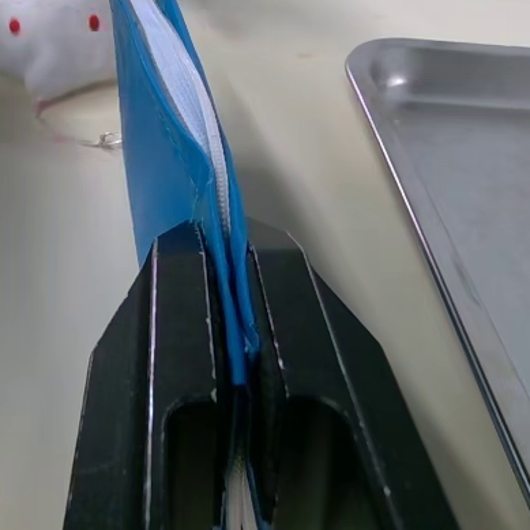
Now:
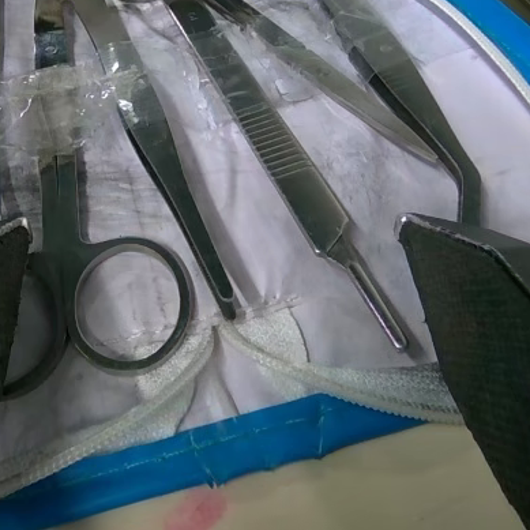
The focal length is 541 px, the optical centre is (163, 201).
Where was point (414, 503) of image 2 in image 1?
out of view
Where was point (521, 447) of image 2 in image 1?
on the gripper
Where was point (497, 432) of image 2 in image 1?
on the gripper
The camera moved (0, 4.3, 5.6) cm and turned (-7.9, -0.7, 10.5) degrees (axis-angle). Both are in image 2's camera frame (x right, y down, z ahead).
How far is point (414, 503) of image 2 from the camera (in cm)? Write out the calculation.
Same point in image 1: out of view, so can't triangulate
Depth by eye ≈ 8.1 cm
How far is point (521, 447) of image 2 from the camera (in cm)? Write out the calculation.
Same point in image 1: it moves with the camera, so can't triangulate
Depth by eye ≈ 6.6 cm
